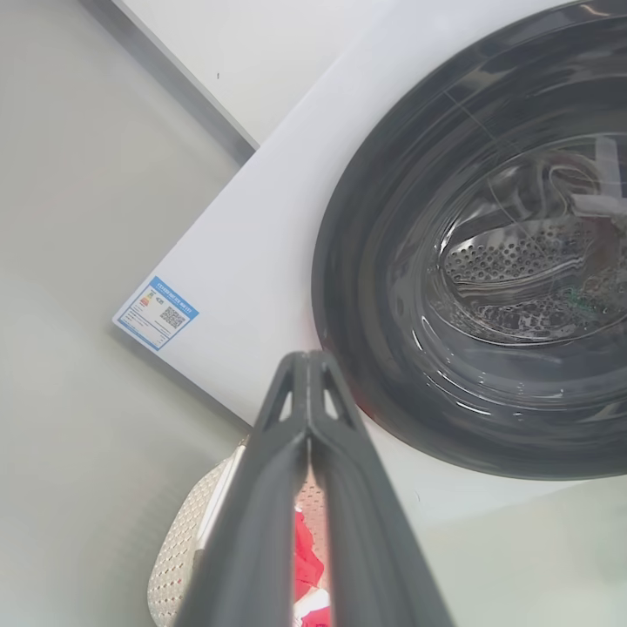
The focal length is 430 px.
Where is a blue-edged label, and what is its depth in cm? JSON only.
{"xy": [159, 314], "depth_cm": 54.7}
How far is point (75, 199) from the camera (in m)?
0.668
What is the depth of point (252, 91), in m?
0.997
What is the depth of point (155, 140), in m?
0.902
